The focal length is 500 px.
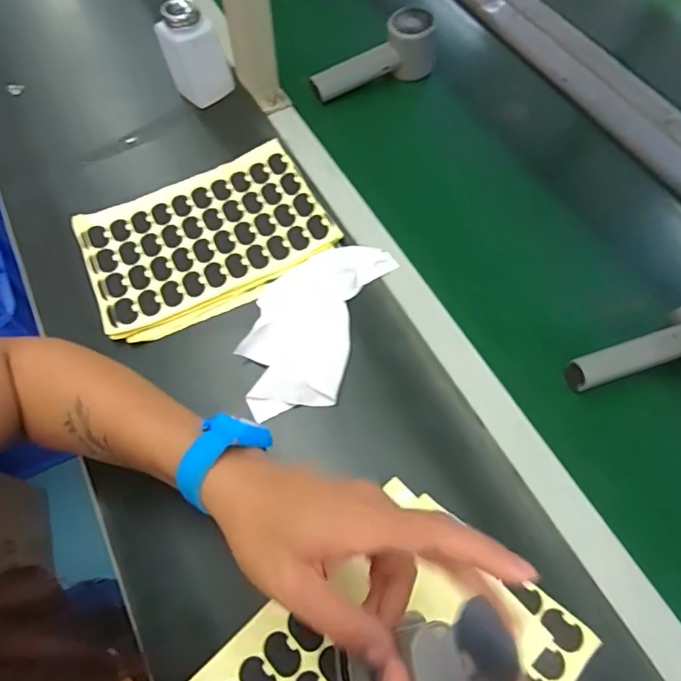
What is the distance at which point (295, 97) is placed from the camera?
0.594 metres

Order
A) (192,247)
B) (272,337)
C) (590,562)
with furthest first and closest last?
(192,247)
(272,337)
(590,562)

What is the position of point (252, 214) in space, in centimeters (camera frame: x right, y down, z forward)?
(-9.0, -12.9, 50.8)

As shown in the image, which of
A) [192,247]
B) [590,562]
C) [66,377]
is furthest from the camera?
[192,247]

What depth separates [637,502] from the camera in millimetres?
693

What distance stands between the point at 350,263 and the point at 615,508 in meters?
0.548

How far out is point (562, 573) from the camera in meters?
0.359

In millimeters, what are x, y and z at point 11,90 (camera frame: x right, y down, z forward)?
(-416, -317, 630)

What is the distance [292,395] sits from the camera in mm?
422

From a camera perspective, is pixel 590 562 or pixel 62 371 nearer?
pixel 62 371

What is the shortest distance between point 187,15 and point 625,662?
679 mm

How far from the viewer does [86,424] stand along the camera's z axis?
0.988 feet

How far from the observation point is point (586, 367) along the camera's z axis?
0.400m

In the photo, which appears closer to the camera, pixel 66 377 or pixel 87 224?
pixel 66 377

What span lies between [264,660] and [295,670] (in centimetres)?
2.3

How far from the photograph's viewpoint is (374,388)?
422 millimetres

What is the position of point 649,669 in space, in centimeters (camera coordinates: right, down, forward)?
(20.6, 21.9, 32.7)

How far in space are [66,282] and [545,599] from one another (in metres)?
0.737

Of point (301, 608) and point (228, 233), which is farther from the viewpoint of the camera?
point (228, 233)

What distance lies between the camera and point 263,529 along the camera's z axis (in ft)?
0.777

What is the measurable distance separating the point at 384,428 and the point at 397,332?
86 millimetres

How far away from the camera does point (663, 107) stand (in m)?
0.582

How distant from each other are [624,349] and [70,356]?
16.53 inches
